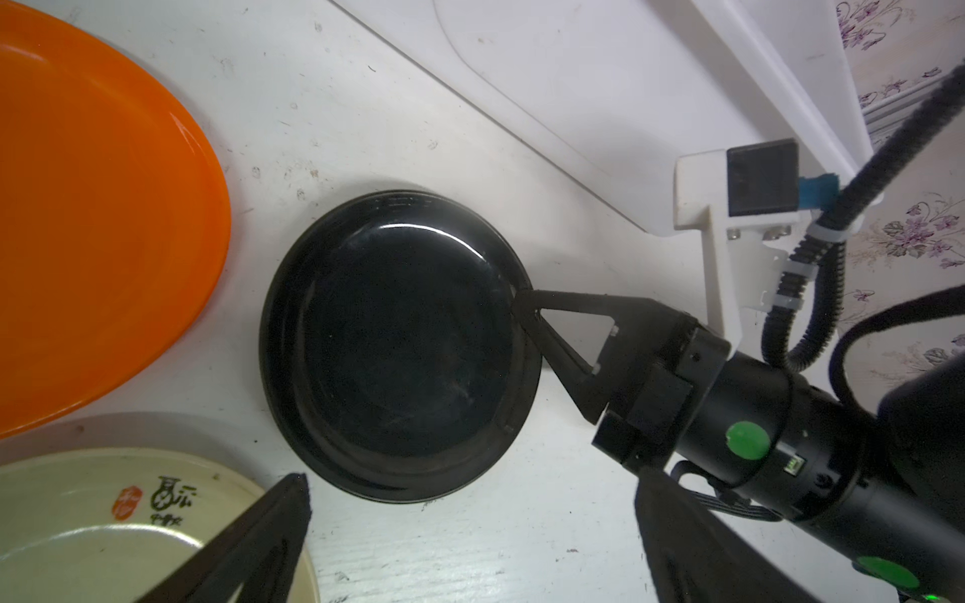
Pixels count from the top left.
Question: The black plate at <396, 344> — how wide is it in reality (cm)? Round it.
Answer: 14 cm

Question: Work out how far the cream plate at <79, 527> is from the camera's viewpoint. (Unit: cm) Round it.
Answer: 11 cm

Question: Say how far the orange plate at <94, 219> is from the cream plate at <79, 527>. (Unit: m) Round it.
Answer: 0.10 m

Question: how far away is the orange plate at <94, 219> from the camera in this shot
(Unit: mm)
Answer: 132 mm

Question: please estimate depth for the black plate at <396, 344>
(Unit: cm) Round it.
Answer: 18 cm

